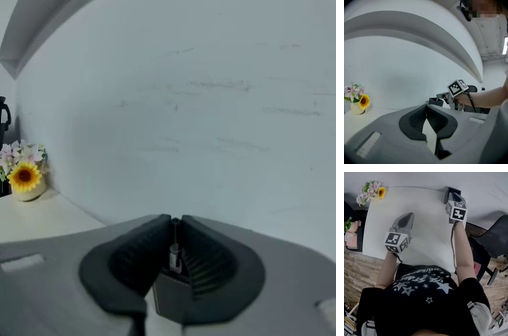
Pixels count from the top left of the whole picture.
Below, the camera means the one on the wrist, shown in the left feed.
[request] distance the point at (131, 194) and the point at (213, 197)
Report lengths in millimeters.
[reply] I'd say 148 millimeters.
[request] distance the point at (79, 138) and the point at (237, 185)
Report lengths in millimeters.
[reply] I'd say 335 millimeters.
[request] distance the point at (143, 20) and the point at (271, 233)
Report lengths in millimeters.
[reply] I'd say 387 millimeters.
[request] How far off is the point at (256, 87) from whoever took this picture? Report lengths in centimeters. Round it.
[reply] I'd estimate 13 centimeters.
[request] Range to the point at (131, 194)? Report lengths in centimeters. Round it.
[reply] Depth: 27 centimeters.
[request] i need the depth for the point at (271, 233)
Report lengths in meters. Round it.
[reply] Maybe 0.17 meters.
